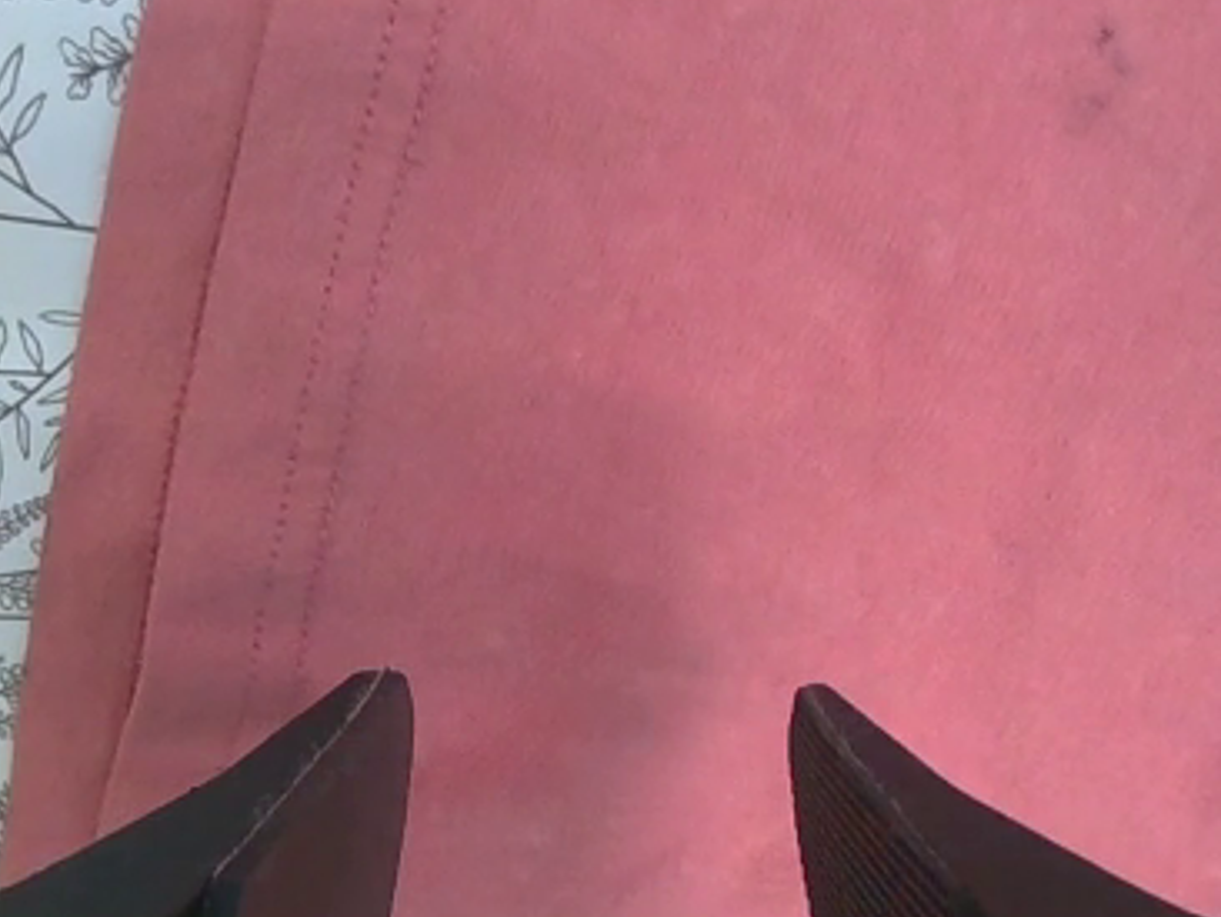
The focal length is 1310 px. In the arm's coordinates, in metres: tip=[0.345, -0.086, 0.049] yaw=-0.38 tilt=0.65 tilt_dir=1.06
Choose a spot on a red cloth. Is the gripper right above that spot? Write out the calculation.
Red cloth: pixel (1022, 241)
Spot straight below the gripper: (568, 622)
Error right in the image ≈ 0.061 m
Error up in the image ≈ 0.052 m
Image right, in the arm's axes = (cos(yaw), sin(yaw)) = (cos(-0.38), sin(-0.38)) = (0.929, -0.371)
Image up, in the arm's axes = (-sin(yaw), cos(yaw)) = (0.371, 0.929)
Move = error right × image right + error up × image up = 0.061 × (0.929, -0.371) + 0.052 × (0.371, 0.929) = (0.076, 0.026) m
New position = tip + move = (0.345, -0.086) + (0.076, 0.026) = (0.421, -0.060) m
Distance to move = √(0.076² + 0.026²) = 0.080 m
Lined up (within 0.02 m)? 0.080 ≥ 0.02, so no
